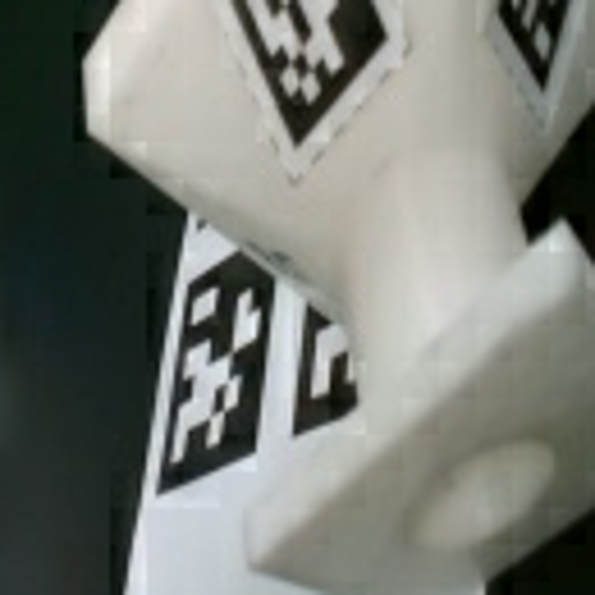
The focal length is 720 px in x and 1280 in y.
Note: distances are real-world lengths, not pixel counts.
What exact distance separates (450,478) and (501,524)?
2.0 centimetres

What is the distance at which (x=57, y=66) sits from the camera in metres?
0.461

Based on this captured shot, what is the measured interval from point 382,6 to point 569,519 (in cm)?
6.6

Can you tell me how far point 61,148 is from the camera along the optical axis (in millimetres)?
410

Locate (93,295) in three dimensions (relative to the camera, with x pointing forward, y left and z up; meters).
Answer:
(0.321, 0.092, 0.001)

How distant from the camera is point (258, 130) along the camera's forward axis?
0.129 metres

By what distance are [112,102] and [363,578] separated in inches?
2.67

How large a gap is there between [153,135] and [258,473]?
8.7 centimetres

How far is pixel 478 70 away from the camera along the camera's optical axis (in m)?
0.123

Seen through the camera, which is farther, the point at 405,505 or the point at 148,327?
the point at 148,327

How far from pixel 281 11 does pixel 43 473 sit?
8.77 inches

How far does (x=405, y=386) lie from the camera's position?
0.102 metres

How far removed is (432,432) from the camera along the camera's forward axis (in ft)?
0.343

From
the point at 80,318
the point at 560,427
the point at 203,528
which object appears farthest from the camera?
the point at 80,318

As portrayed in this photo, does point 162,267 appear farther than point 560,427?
Yes

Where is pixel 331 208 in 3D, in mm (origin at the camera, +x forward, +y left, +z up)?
(131, -6, 9)

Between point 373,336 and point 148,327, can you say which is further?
point 148,327

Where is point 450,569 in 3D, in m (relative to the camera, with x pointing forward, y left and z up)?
(0.140, -0.029, -0.029)

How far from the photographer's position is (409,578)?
0.138 metres

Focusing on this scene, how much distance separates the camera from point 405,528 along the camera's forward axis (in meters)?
0.123

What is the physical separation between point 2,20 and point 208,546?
0.493 metres

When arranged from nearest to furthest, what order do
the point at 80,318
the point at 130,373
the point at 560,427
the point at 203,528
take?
the point at 560,427, the point at 203,528, the point at 130,373, the point at 80,318

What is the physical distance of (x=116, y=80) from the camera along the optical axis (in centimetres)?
13.3
